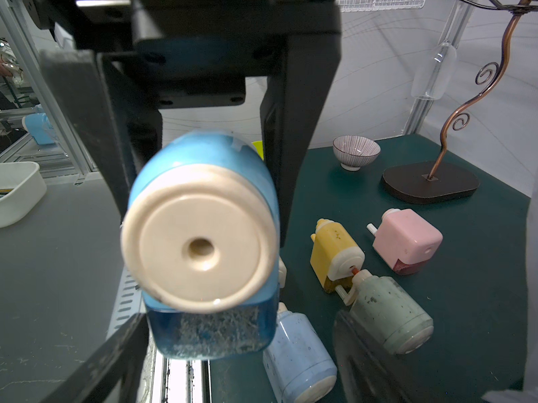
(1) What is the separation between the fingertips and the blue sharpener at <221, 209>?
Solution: About 0.060 m.
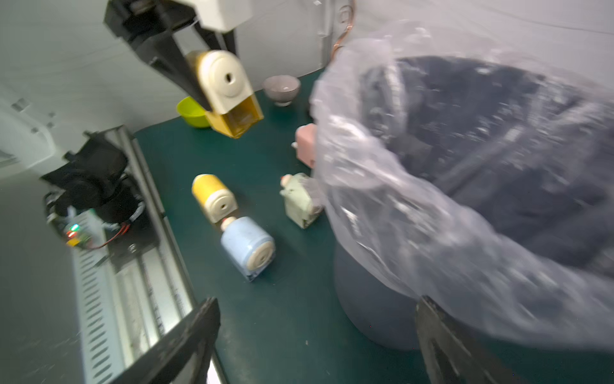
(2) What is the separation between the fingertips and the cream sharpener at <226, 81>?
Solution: About 0.215 m.
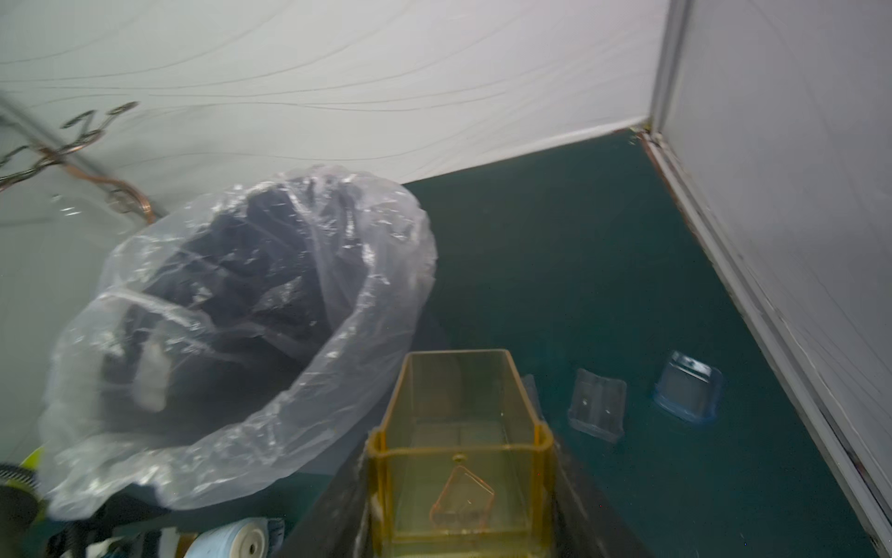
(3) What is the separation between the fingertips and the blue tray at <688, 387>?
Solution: About 0.394 m.
